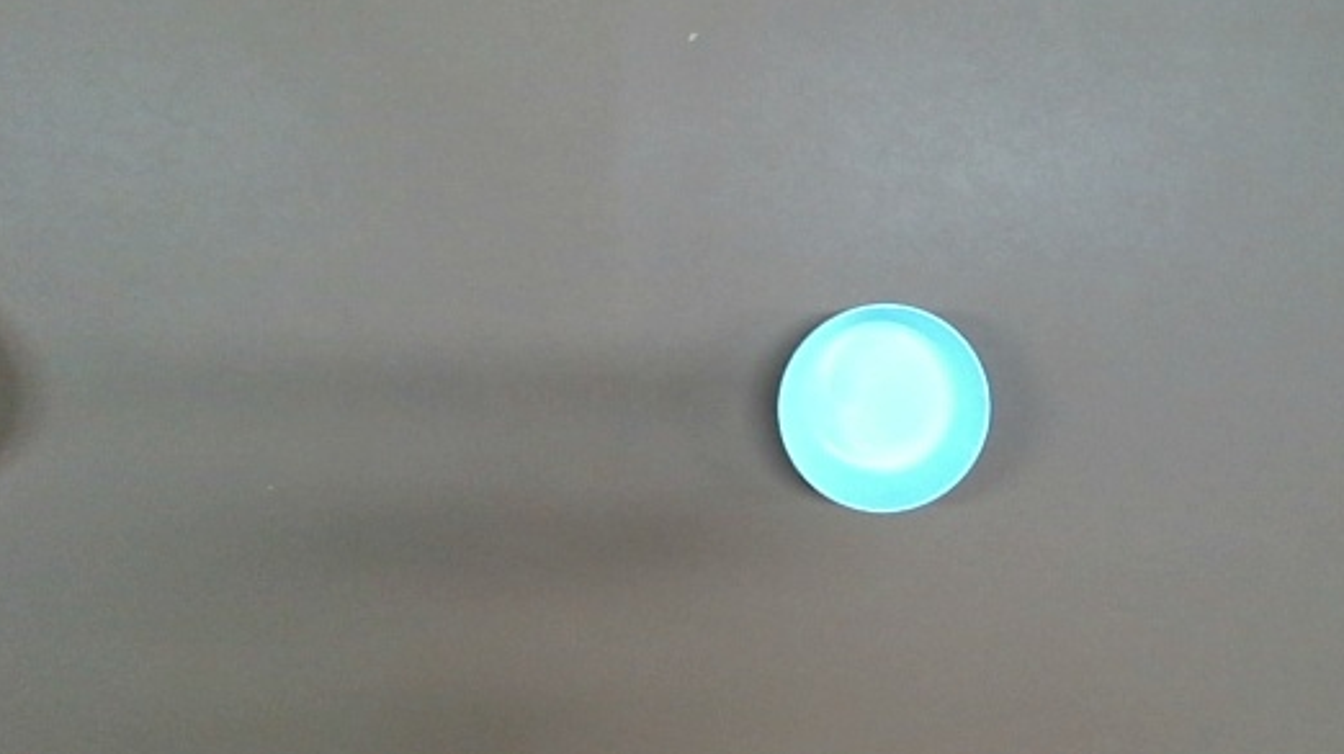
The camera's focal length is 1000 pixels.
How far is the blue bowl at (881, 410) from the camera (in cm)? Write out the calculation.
True size ≈ 12.5 cm
Edge pixels: (808, 483), (959, 332)
Apparent size = √((959 − 808)² + (483 − 332)²) = 214 px
Depth = focal length × true size ÷ apparent size = 1000 × 12.5 ÷ 214 = 58.4 cm
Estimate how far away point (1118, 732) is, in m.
0.643
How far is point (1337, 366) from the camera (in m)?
0.599
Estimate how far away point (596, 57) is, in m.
0.572
